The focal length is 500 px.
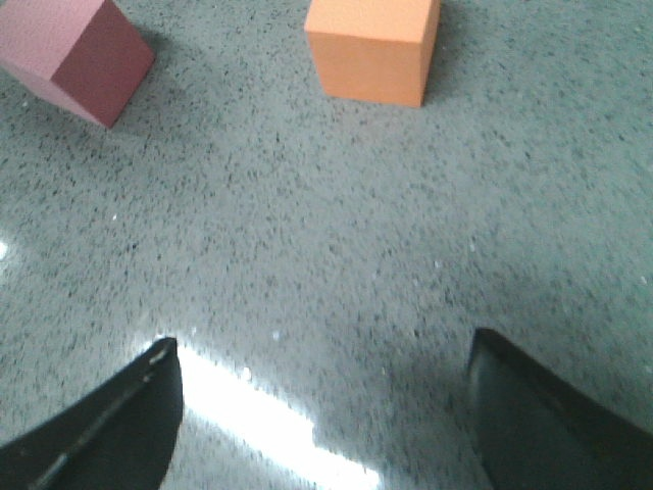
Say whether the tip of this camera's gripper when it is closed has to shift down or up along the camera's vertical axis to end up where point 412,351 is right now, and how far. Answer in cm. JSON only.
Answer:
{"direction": "down", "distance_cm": 3.0}

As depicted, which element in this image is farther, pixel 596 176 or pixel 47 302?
pixel 47 302

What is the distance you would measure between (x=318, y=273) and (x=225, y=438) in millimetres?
99

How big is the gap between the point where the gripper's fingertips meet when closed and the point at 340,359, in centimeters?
15.4

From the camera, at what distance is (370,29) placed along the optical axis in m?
0.248

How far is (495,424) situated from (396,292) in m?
0.172

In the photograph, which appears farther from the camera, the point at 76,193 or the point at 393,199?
the point at 76,193

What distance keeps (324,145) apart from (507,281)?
0.129 meters

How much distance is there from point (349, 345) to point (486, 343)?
6.64 inches

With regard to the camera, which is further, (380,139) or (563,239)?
(380,139)

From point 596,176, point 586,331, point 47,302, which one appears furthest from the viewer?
point 47,302

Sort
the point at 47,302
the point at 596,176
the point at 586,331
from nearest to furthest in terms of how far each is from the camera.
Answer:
the point at 586,331, the point at 596,176, the point at 47,302

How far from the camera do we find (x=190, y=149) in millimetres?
315

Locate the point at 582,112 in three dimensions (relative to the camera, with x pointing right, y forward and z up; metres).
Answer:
(0.145, 0.285, 0.068)

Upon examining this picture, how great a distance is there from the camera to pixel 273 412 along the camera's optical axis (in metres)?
0.264

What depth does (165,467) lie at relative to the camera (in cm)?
10.2

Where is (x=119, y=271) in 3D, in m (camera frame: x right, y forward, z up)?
(-0.121, 0.300, -0.022)

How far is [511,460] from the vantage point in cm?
9.4

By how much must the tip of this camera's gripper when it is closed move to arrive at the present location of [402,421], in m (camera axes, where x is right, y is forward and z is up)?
(0.037, 0.137, -0.062)

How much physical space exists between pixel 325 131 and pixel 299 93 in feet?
0.105

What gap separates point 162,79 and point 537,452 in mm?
318

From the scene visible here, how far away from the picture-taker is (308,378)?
10.48 inches

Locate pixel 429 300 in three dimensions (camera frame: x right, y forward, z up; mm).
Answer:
(56, 268, -36)

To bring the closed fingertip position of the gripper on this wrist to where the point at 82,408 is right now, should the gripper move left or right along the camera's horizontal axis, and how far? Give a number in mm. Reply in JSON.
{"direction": "left", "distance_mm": 43}

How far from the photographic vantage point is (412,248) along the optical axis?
0.277m

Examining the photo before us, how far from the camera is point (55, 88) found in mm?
281

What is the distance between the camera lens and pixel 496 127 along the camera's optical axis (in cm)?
29.0
